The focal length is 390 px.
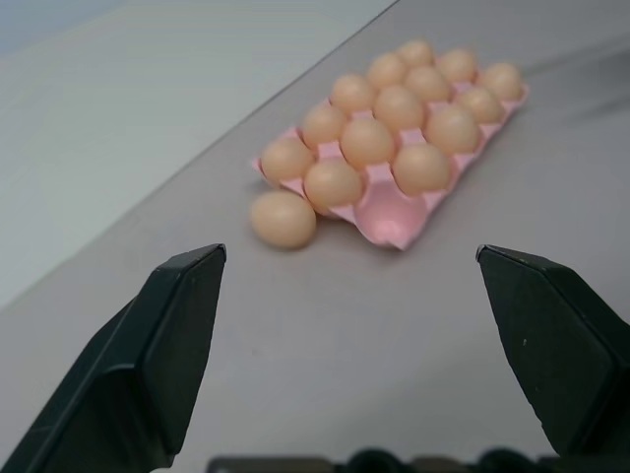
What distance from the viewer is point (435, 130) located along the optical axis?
0.946 ft

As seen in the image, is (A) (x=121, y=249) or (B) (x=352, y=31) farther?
(B) (x=352, y=31)

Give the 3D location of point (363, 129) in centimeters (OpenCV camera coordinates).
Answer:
(3.5, -7.9, 28.1)

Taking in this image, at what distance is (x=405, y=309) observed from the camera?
9.39 inches

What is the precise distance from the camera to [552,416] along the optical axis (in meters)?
0.074

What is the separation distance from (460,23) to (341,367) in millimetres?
466

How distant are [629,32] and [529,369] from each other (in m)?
0.546

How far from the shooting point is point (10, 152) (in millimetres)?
365

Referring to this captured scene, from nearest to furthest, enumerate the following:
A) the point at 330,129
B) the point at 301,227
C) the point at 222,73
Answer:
the point at 301,227, the point at 330,129, the point at 222,73

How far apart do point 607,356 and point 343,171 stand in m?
0.217

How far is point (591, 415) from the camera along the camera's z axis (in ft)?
0.210

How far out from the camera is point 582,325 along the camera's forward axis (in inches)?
2.61

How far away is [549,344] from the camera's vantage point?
0.075 m

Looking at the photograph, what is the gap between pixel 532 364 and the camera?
0.264ft

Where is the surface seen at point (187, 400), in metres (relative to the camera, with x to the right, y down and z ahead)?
(-0.025, 0.031, 0.074)

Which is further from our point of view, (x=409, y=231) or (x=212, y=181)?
(x=212, y=181)

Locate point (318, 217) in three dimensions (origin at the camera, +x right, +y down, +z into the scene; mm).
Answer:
(3, -16, 295)

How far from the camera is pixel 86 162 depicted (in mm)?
349

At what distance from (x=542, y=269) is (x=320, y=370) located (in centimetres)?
16.1

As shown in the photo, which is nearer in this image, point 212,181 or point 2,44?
point 212,181

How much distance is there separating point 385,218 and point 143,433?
23.1cm

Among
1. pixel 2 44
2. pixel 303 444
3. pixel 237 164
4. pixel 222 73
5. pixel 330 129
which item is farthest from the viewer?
pixel 2 44
